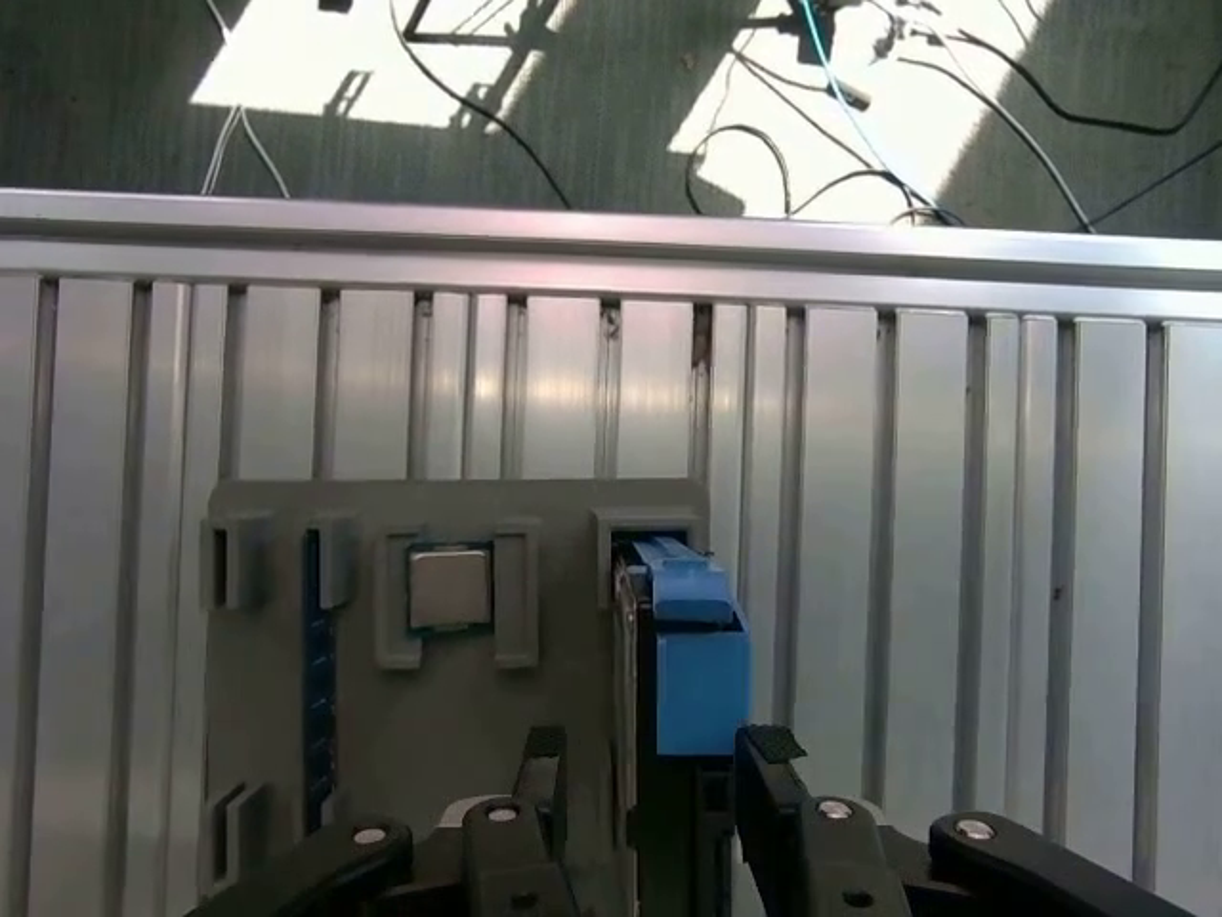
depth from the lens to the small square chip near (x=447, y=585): 30.1 cm.
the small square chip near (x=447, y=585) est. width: 3.2 cm.
